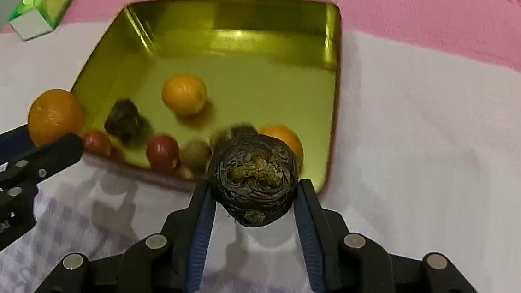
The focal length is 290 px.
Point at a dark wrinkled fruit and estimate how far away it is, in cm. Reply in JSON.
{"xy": [254, 178], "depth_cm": 10.8}
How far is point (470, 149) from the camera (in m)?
0.198
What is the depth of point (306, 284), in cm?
17.3
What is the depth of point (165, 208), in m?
0.215
